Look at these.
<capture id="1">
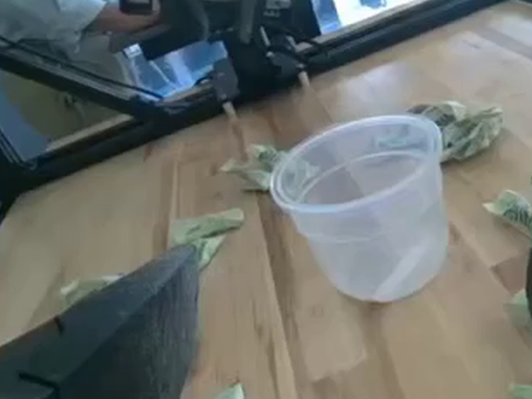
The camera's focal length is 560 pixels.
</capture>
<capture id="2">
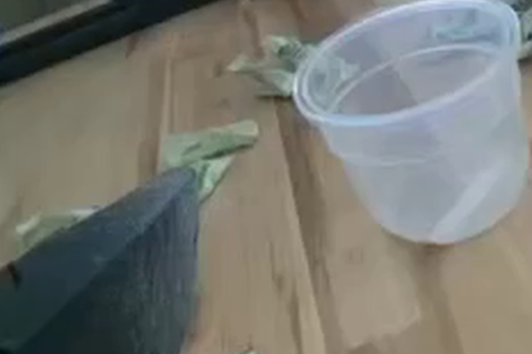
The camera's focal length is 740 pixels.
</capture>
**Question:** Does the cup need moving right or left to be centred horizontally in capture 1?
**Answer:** Left

